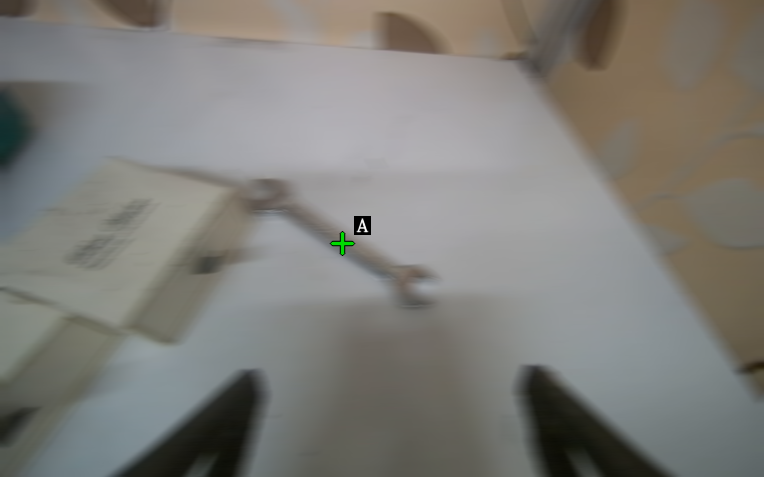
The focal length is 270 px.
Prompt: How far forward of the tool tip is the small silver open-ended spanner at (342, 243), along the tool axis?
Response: Approximately 9.8 cm.

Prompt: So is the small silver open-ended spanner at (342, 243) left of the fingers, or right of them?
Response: Left.

